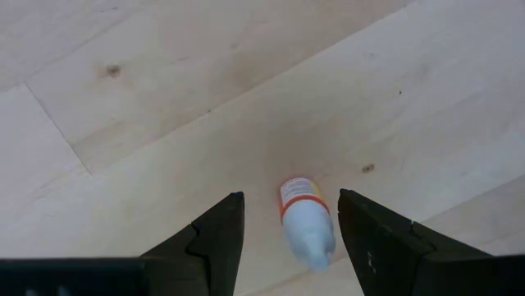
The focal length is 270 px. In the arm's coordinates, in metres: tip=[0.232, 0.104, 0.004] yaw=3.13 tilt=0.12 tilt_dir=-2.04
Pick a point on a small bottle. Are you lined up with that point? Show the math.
Small bottle: at (305, 213)
Spot straight below the gripper: (289, 197)
Gap right in the image ≈ 0.004 m
Gap up in the image ≈ 0.001 m
Image right, in the arm's axes = (cos(yaw), sin(yaw)) = (cos(3.13), sin(3.13)) = (-1.000, 0.012)
Image up, in the arm's axes = (-sin(yaw), cos(yaw)) = (-0.012, -1.000)
Move = gap right * image right + gap up * image up = 0.004 * (-1.000, 0.012) + 0.001 * (-0.012, -1.000) = (-0.004, -0.001) m
Target = tip + move = (0.232, 0.104) + (-0.004, -0.001) = (0.228, 0.103) m
Length of the move = sqrt((-0.004)^2 + (-0.001)^2) = 0.004 m
Lined up (within 0.02 m)? 0.004 < 0.02, so yes
